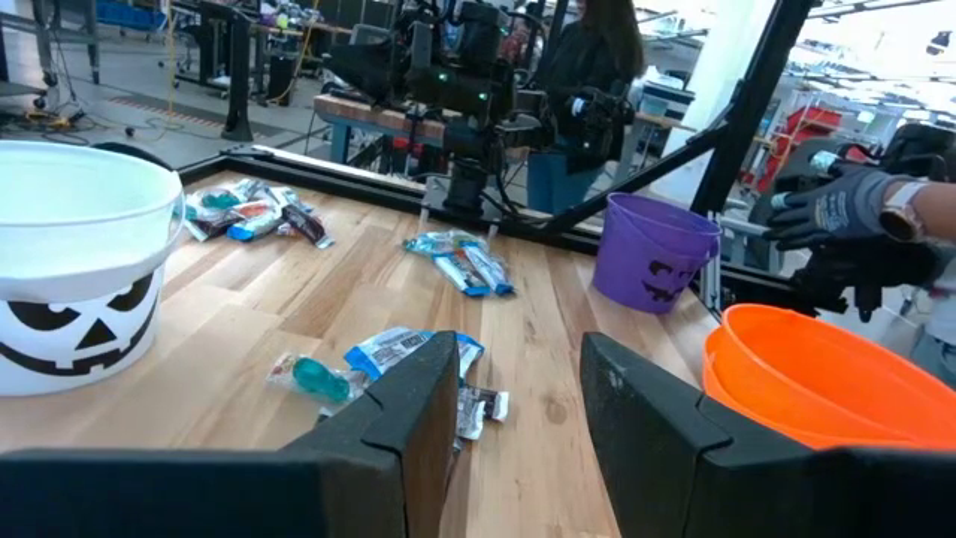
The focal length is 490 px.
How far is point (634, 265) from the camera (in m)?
0.60
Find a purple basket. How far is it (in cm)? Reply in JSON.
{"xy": [659, 239], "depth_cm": 57.6}
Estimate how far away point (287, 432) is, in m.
0.30
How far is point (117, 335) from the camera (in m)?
0.30
